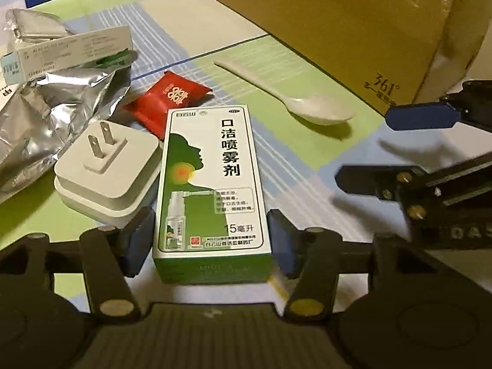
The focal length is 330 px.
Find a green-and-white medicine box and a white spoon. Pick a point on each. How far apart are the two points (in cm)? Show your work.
Green-and-white medicine box: pixel (211, 230), depth ≈ 14.5 cm
White spoon: pixel (322, 111), depth ≈ 24.8 cm
Difference in the image plane ≈ 10.8 cm
Depth difference = 24.8 - 14.5 = 10.3 cm
Total distance = √(difference in the image plane² + depth difference²) = √(10.8² + 10.3²) = 14.9 cm
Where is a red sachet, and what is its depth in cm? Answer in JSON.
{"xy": [172, 91], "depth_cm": 25.4}
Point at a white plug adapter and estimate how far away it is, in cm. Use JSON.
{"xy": [107, 173], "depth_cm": 18.4}
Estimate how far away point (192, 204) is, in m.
0.16
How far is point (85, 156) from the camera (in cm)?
19.0
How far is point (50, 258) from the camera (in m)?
0.08
